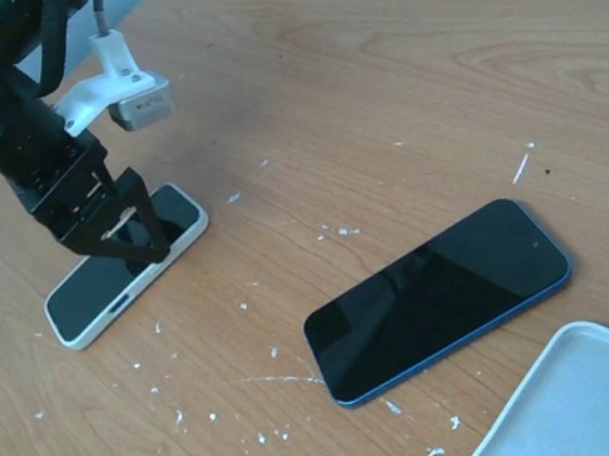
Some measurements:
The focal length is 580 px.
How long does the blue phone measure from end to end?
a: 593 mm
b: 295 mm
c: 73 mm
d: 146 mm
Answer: d
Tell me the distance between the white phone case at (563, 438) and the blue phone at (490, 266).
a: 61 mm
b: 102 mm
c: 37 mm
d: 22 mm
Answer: b
